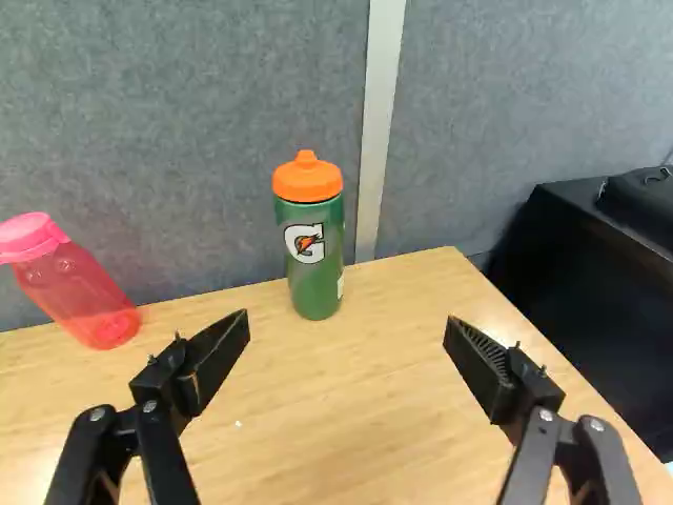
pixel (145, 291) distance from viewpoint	389 millimetres
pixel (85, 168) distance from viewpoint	269 millimetres
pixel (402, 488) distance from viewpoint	223 millimetres
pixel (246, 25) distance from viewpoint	238 millimetres
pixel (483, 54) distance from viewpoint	319 millimetres
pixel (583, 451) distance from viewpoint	95 millimetres
